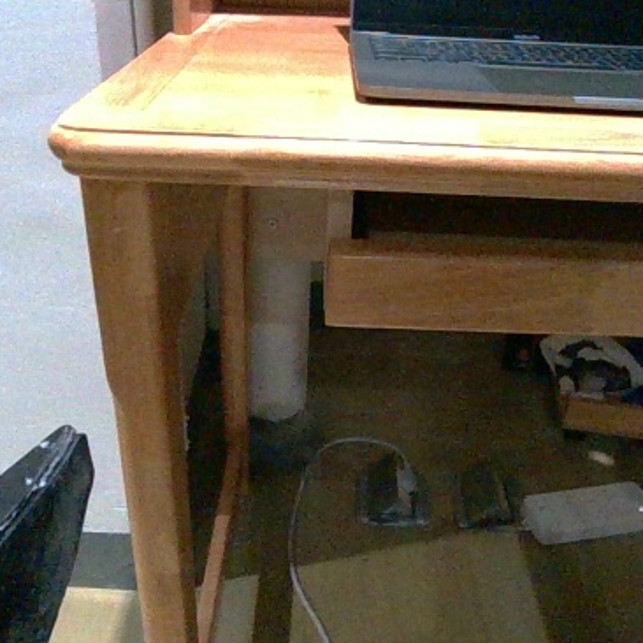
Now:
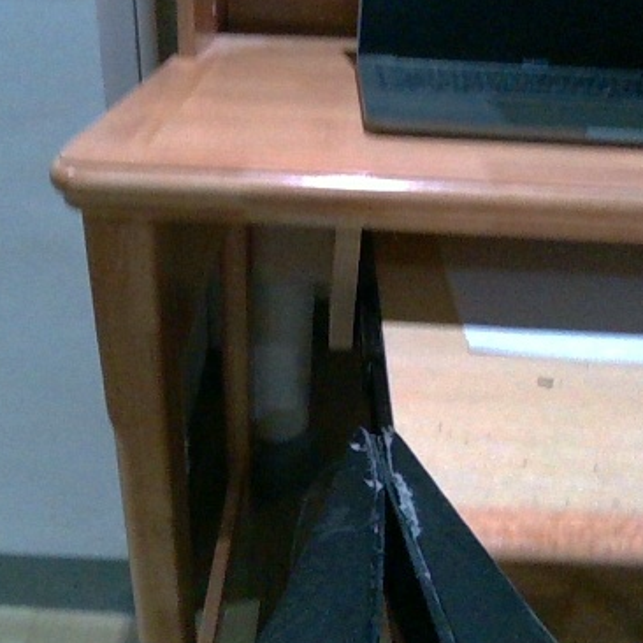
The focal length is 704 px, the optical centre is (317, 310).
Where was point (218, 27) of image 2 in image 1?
[214, 4]
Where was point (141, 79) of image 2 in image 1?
[137, 55]
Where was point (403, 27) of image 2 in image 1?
[396, 2]
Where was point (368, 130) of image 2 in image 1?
[360, 98]
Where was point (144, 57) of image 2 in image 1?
[141, 34]
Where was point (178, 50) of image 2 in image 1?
[173, 26]
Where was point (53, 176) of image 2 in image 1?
[51, 141]
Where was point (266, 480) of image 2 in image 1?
[264, 459]
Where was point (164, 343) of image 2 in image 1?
[161, 308]
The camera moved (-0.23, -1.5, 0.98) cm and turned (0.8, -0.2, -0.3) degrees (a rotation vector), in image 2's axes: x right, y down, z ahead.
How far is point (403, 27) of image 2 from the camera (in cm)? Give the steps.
Match in image 1: (396, 2)
Lens distortion: small
Corrected for the turn = (396, 2) rotated by (-0.8, 0.2, 0.3) degrees = (400, 14)
Disparity in y = 14 - 27 = -13 px
Pixels from centre = 14 - 310 = -296 px
Depth = (focal length * move down - pixels from centre * move ahead) / disparity = (704 * (-1.5) - (-296) * 0.98) / (-13) = (-1056 - (-290.08)) / (-13) = -765.92 / (-13) = 58.9 cm
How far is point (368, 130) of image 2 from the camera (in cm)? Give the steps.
Match in image 1: (360, 98)
Lens distortion: small
Corrected for the turn = (360, 98) rotated by (-0.8, 0.2, 0.3) degrees = (363, 109)
Disparity in y = 109 - 130 = -21 px
Pixels from centre = 109 - 310 = -201 px
Depth = (focal length * move down - pixels from centre * move ahead) / disparity = (704 * (-1.5) - (-201) * 0.98) / (-21) = (-1056 - (-196.98)) / (-21) = -859.02 / (-21) = 40.9 cm
